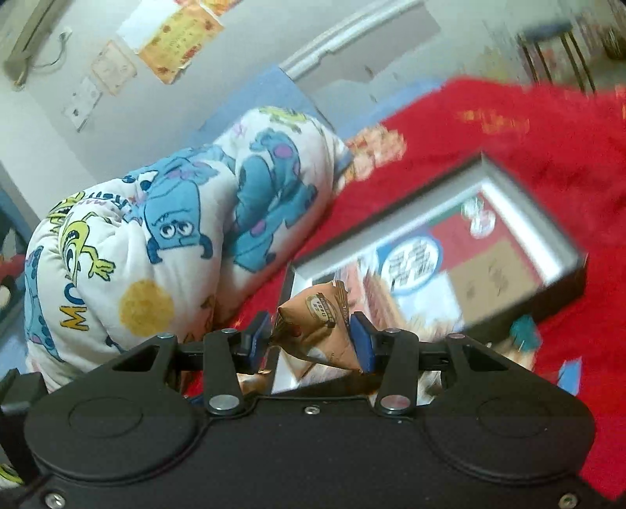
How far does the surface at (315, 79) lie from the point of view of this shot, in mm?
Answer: The depth is 1107 millimeters.
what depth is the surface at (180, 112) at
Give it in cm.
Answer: Close to 115.5 centimeters.
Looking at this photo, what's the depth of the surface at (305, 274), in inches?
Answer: It's 17.4 inches away.
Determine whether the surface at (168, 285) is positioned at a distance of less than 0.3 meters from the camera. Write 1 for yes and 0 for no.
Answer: 0
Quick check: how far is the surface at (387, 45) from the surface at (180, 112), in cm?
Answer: I'd say 98.3 centimeters.
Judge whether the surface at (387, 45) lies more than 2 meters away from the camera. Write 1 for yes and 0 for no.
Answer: 0
